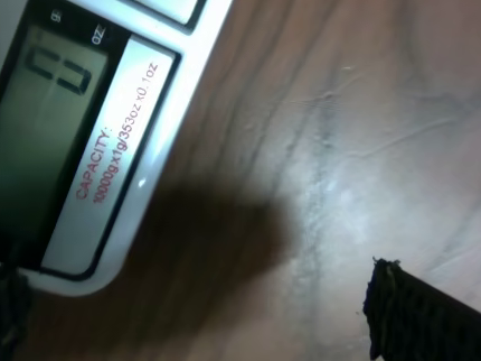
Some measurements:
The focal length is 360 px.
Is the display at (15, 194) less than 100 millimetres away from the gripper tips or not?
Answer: Yes.
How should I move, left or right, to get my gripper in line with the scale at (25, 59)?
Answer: Left.
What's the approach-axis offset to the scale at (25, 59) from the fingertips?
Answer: 0.019 metres.
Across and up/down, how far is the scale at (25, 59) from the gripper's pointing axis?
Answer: Left: 0.042 metres; up: 0.055 metres.
